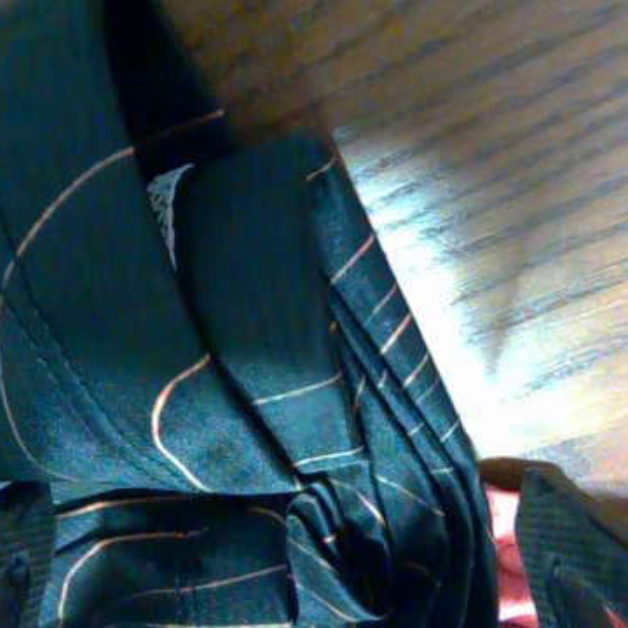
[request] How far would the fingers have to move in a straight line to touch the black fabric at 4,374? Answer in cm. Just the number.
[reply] 5.0
